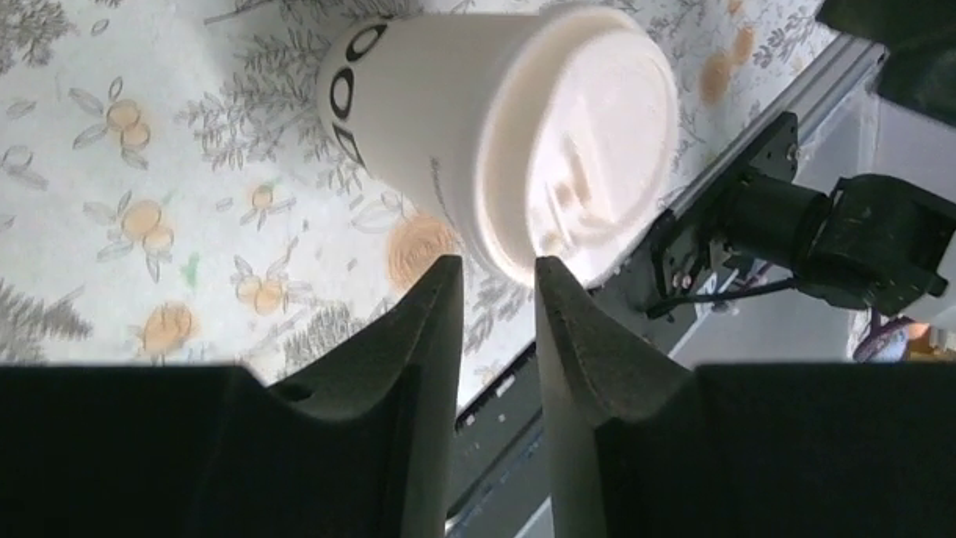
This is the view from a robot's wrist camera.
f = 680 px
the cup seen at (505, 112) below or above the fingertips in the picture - Above.
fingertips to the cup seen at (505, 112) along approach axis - 4 cm.
